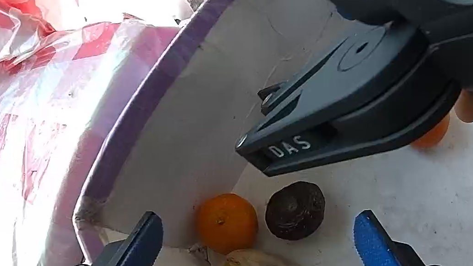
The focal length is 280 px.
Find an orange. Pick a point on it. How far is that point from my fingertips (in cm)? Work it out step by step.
Where the fingertips would meet: at (257, 215), depth ≈ 13.1 cm
Orange: at (227, 221), depth ≈ 17.4 cm
Ahead = object depth - fingertip depth = 17.4 - 13.1 = 4.3 cm
Right of the fingertips ≈ -1.9 cm
Down from the fingertips ≈ 1.6 cm
Total distance = sqrt(ahead^2 + right^2 + down^2) = sqrt(4.3^2 + (-1.9)^2 + 1.6^2) = 5.0 cm
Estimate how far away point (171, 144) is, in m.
0.152
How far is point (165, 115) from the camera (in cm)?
14.3
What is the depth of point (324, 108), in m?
0.070
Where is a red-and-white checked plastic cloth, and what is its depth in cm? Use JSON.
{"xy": [15, 105], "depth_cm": 20.9}
